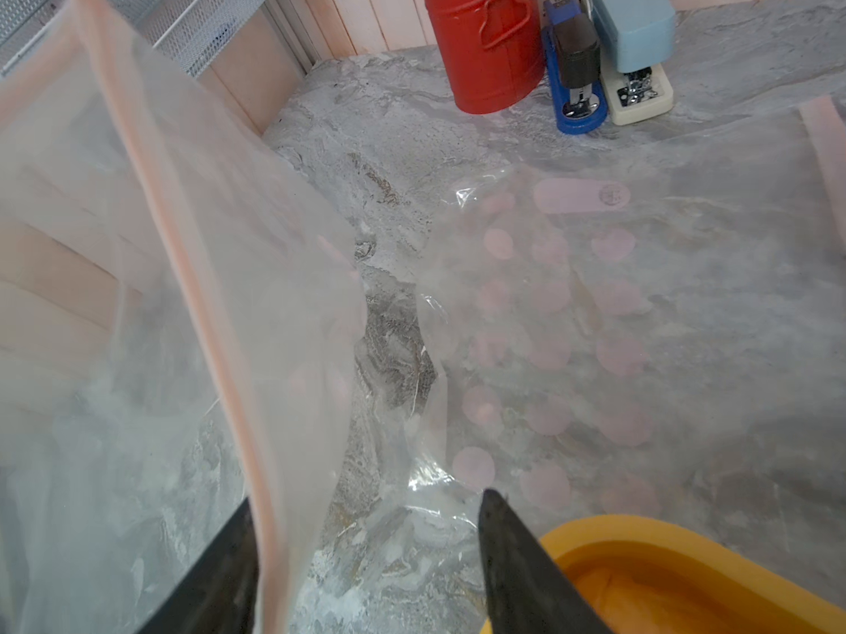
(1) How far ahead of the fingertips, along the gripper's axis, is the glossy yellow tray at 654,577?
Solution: About 2.3 cm along the axis.
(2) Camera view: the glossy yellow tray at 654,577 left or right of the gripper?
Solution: Right!
